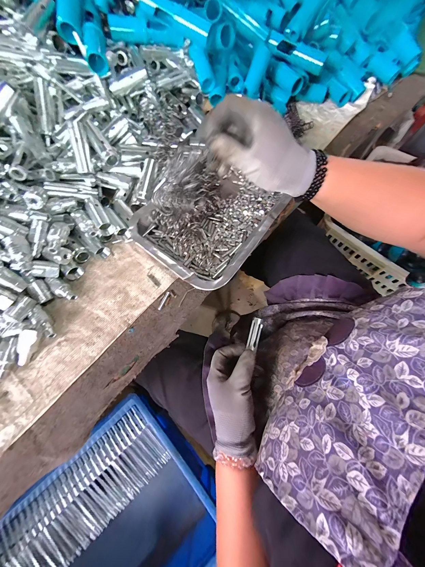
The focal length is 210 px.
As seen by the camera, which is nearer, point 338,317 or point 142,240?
point 142,240

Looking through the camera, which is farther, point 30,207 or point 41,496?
point 41,496

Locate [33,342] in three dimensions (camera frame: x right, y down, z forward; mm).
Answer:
(-232, 77, 273)

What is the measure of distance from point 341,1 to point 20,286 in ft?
2.586

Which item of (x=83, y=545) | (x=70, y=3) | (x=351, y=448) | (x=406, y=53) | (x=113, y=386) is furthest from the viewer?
(x=406, y=53)

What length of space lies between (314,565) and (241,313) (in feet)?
2.464

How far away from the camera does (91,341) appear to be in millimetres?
293

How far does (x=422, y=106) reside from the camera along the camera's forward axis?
122.0 cm

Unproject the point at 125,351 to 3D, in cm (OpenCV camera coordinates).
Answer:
(-12.0, 9.3, 28.9)

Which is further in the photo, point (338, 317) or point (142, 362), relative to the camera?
point (338, 317)

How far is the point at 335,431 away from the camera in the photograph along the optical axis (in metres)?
0.178

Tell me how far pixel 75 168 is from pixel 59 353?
0.925ft

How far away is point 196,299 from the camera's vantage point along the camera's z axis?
31.1cm

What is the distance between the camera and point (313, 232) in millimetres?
475

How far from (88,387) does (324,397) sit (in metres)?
0.278

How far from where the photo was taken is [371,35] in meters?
0.448

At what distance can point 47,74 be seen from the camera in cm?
33.5

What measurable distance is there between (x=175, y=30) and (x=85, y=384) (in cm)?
56.5

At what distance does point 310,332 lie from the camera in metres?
0.362

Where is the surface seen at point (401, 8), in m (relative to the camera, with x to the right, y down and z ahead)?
(0.398, -0.578, 0.444)

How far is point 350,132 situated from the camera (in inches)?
16.80

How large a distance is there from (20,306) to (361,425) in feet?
1.309

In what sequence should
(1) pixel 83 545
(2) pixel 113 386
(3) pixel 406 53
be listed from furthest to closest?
(3) pixel 406 53 → (1) pixel 83 545 → (2) pixel 113 386
